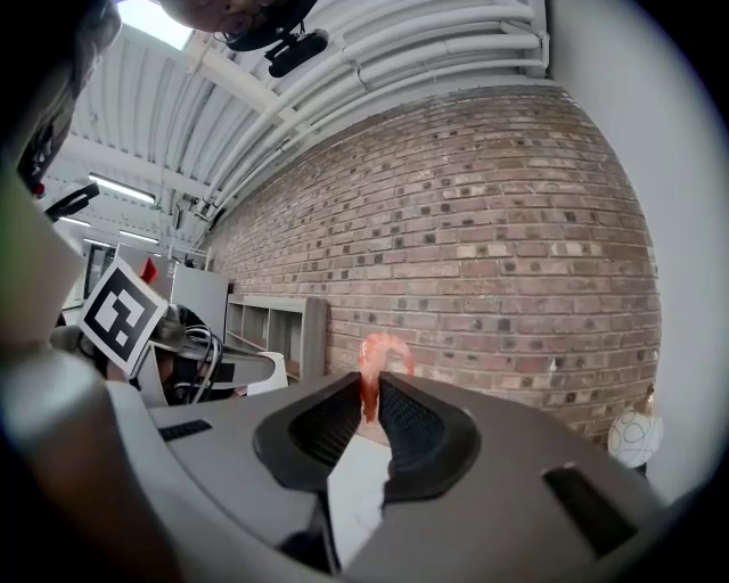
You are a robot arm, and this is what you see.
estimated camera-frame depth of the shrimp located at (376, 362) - 5 inches.
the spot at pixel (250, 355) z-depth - 6 inches.
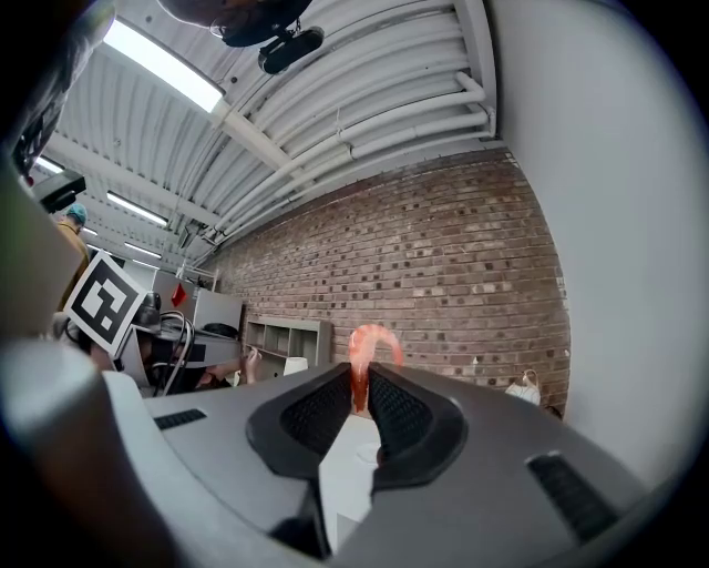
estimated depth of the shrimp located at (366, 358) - 5 inches.
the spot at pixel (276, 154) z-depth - 52 inches.
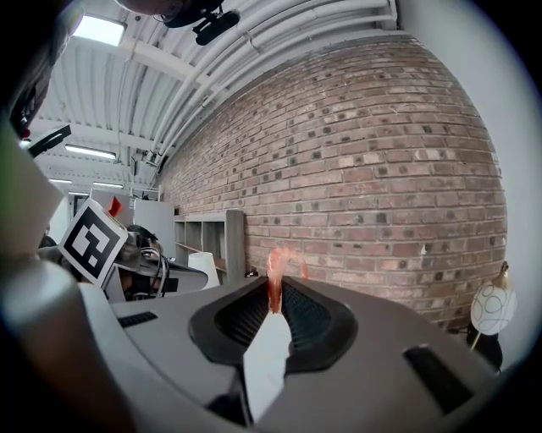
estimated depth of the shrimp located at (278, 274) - 5 inches.
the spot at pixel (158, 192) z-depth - 85 inches.
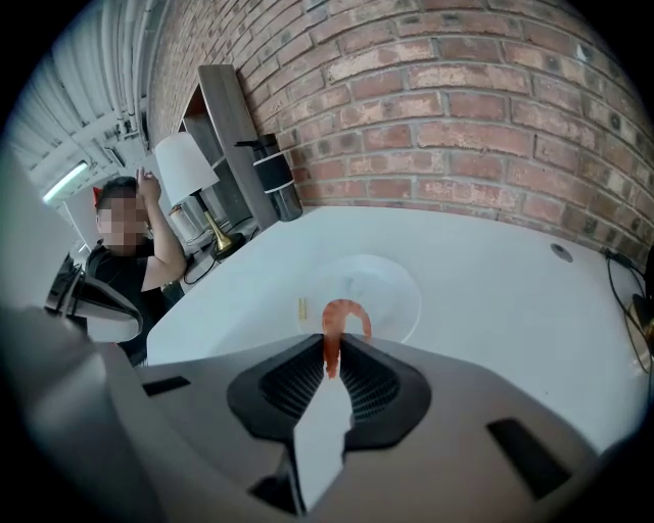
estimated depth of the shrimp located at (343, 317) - 5 inches.
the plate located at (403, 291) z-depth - 7 inches.
